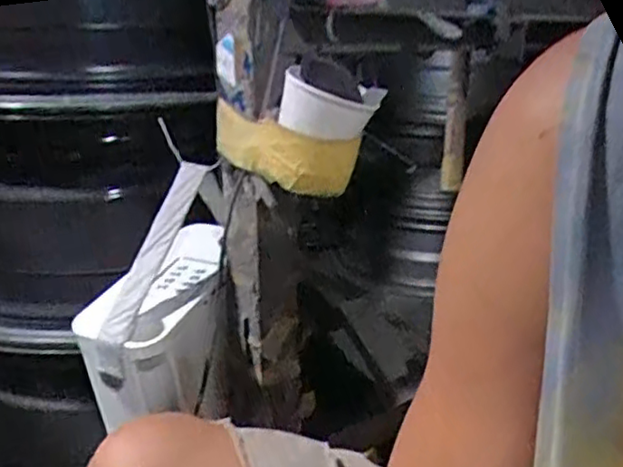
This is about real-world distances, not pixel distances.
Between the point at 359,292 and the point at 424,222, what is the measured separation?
0.582ft

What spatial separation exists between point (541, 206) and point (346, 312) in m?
1.041

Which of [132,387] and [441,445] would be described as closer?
[441,445]

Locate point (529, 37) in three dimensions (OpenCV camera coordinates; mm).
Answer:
(240, -216, 728)

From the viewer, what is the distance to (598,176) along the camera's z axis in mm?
208

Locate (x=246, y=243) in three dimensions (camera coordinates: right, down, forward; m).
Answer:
(-0.060, 0.010, 0.617)

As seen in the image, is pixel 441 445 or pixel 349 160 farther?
pixel 349 160

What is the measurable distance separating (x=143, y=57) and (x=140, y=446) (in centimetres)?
45.4

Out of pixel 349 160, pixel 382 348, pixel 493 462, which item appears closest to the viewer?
pixel 493 462

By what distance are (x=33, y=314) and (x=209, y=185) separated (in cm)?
31.8

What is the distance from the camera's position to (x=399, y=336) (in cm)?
129.5

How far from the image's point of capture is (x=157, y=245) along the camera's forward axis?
0.605m

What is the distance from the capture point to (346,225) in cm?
107.7

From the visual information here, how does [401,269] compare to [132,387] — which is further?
[401,269]

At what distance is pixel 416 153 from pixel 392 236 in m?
0.164

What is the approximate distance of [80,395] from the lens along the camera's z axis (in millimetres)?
837

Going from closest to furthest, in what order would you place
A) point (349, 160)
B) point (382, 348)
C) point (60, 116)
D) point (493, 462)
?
point (493, 462) < point (349, 160) < point (60, 116) < point (382, 348)

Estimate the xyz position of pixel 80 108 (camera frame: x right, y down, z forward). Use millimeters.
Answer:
(-250, -135, 714)

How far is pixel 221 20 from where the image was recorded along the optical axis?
22.81 inches

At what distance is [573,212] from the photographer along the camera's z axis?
21.2 cm

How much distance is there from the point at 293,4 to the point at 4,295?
19.98 inches

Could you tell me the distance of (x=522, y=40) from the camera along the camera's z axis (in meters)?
0.727

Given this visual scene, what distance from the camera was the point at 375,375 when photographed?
50.40 inches
